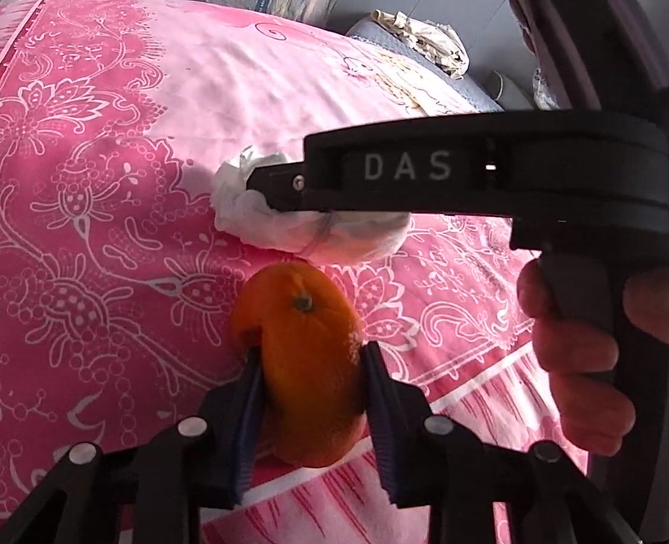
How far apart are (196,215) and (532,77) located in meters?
2.388

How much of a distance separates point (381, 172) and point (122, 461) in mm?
91

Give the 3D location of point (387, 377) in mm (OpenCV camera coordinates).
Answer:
(15, 30, 103)

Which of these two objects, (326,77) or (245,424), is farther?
(326,77)

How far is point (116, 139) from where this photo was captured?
0.155 m

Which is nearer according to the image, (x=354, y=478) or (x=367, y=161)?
(x=367, y=161)

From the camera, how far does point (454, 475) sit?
0.064 metres

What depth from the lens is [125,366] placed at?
101 millimetres

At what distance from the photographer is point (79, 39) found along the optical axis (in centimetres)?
19.2

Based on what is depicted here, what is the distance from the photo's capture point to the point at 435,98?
46.7cm

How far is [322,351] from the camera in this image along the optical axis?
105 millimetres

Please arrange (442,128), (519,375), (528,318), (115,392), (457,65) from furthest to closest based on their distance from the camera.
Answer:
(457,65)
(528,318)
(519,375)
(115,392)
(442,128)

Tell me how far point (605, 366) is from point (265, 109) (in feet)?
0.793

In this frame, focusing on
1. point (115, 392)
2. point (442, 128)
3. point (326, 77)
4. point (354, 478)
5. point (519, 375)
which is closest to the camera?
point (442, 128)

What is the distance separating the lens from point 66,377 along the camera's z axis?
8.8 cm

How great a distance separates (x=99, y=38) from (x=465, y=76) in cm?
192.9

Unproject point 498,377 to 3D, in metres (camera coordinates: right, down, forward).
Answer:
(0.091, 0.058, 0.185)

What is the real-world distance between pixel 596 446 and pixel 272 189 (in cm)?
15.1

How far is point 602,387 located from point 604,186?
0.229ft

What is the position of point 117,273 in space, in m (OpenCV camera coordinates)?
(-0.078, 0.001, 0.117)

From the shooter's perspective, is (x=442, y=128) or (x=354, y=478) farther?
(x=354, y=478)

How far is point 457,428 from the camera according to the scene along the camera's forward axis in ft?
0.258

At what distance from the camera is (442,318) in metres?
0.193
